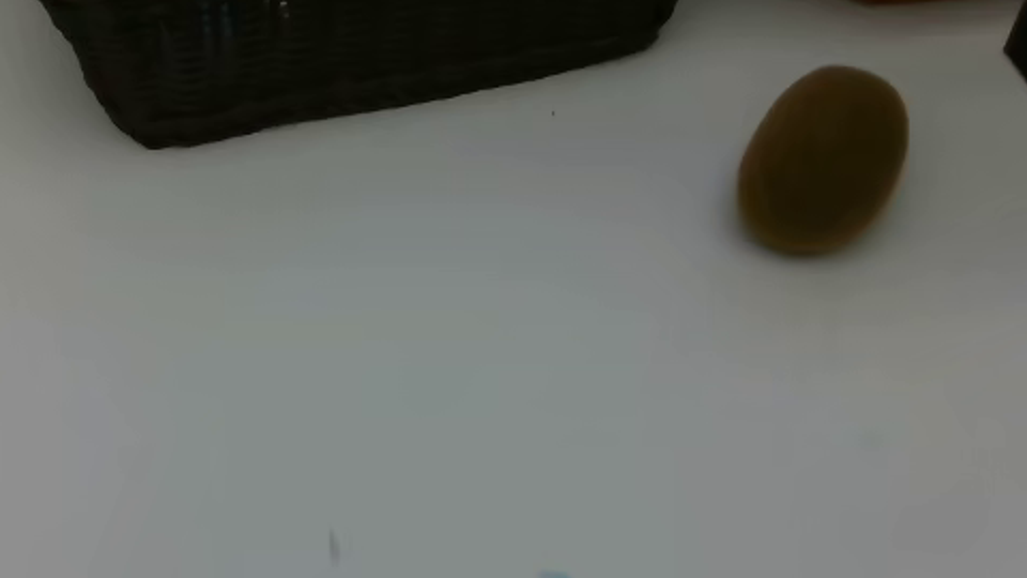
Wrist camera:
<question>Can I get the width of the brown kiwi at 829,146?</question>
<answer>~5.3 cm</answer>
